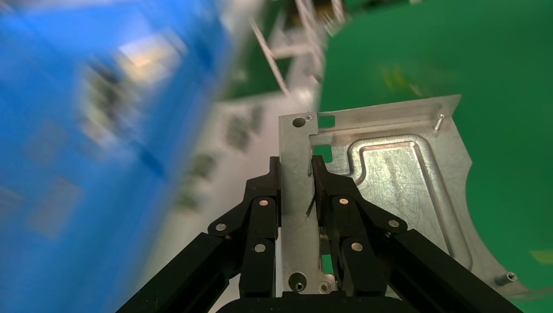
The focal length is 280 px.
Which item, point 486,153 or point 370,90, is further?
point 370,90

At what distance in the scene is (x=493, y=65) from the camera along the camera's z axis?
50.2 cm

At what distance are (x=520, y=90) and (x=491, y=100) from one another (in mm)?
44

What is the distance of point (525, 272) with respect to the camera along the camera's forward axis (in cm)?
31.9

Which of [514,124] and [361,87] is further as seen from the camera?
[361,87]

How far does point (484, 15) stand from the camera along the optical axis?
58.4 centimetres

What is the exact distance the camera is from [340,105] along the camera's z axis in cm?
57.5

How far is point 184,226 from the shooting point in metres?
0.664

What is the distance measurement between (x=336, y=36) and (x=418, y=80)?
268mm

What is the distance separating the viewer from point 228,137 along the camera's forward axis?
0.789 metres

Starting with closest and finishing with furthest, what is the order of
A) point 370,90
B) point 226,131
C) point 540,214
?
1. point 540,214
2. point 370,90
3. point 226,131

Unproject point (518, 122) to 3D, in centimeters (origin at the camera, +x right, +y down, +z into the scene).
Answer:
(36.5, -5.6, 42.5)

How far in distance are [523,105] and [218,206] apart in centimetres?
60.3

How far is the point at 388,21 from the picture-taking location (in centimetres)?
68.4

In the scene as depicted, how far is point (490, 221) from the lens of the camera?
14.14 inches

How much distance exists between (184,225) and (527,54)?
0.756 m

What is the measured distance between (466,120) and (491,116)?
3.5 centimetres

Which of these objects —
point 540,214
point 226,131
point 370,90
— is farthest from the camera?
point 226,131

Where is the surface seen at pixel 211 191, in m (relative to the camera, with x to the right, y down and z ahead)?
(-0.162, 0.078, 0.703)

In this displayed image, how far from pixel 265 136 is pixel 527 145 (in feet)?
1.729

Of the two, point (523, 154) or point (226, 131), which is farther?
point (226, 131)

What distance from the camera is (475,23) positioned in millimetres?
580

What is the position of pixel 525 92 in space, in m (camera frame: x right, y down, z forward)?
(0.399, -0.109, 0.451)
